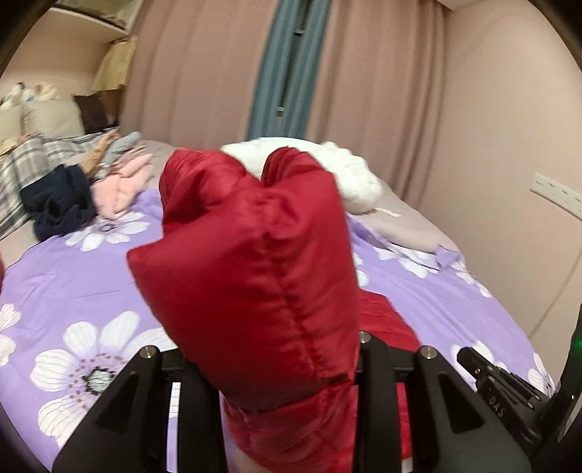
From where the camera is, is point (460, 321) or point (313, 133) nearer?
point (460, 321)

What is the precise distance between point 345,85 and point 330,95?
112mm

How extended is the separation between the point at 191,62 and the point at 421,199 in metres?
1.778

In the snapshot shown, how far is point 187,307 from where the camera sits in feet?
0.156

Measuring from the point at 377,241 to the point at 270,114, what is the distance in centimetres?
97.6

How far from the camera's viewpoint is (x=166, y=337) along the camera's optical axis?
24.1 centimetres

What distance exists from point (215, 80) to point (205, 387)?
4.738 feet

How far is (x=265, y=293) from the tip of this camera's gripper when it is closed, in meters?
0.085

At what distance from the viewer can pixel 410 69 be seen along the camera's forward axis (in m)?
0.976

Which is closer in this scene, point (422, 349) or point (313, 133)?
point (422, 349)

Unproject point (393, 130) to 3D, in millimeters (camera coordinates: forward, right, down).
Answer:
(1174, 632, -671)

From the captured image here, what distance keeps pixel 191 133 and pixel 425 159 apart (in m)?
1.515

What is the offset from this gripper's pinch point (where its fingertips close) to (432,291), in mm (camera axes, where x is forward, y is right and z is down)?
(298, 324, 87)

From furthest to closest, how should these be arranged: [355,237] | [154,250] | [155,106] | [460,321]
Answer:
[155,106], [355,237], [460,321], [154,250]

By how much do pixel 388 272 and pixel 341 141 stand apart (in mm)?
981

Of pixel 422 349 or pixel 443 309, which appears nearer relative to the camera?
pixel 422 349

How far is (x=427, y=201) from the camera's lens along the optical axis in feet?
4.301

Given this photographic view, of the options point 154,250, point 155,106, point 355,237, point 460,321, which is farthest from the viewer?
point 155,106

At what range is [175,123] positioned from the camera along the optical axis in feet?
3.679

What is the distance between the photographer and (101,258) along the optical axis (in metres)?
0.332

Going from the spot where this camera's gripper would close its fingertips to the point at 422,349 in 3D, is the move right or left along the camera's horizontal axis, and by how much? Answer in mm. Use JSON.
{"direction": "right", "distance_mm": 49}

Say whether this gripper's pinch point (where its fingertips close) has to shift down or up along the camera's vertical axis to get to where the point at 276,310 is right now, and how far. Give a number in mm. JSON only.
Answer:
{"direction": "up", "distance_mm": 18}

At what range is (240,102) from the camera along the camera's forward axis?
43.25 inches

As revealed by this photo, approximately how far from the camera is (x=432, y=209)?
4.106 ft

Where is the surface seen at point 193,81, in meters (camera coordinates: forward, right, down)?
(1.011, -0.596, -0.954)

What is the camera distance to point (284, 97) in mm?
1103

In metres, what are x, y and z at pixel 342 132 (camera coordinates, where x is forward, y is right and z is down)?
(1.187, 0.299, -0.625)
